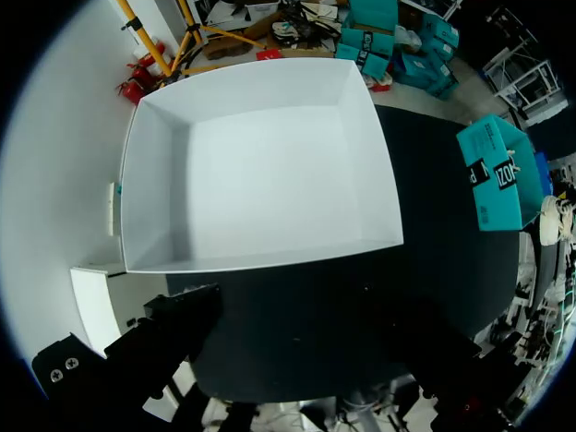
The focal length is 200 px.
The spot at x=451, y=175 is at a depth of 14.1 inches.
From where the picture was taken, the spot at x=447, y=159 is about 14.2 inches away.
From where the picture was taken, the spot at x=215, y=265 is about 9.8 inches away.
